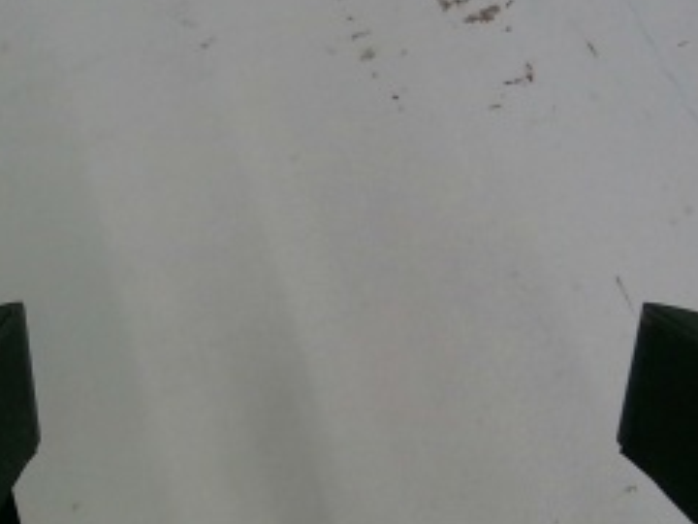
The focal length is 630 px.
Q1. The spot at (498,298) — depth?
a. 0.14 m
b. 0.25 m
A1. b

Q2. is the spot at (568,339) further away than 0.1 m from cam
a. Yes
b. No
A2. a

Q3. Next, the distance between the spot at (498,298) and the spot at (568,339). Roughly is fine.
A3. 0.03 m

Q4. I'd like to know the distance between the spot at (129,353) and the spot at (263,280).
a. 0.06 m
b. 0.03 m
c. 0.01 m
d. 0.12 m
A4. a

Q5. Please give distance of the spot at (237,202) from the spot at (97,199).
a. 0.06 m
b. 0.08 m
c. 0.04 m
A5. a

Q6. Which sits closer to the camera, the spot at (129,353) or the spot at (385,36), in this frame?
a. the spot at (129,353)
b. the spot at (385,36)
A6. a

